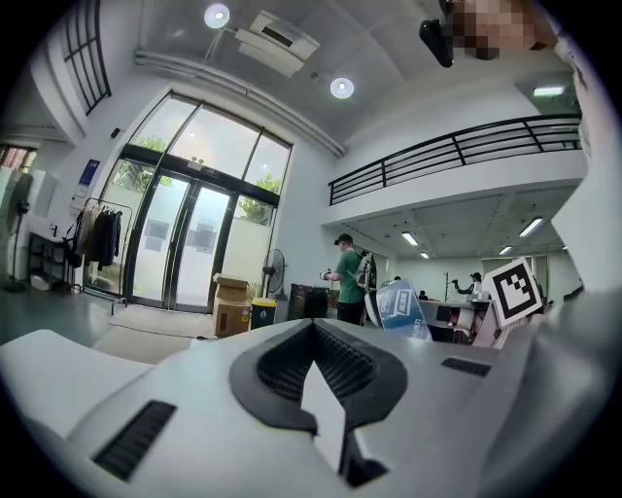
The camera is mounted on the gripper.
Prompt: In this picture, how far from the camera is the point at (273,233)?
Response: 300 cm or so.

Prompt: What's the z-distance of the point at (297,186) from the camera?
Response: Around 330 cm.

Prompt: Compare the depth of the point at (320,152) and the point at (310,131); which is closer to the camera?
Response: The point at (310,131) sits closer.

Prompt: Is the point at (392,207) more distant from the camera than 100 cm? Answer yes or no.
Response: yes

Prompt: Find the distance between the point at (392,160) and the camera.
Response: About 261 cm from the camera.

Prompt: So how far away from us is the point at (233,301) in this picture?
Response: Roughly 204 cm.

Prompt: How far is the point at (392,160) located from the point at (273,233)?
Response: The distance is about 296 cm.

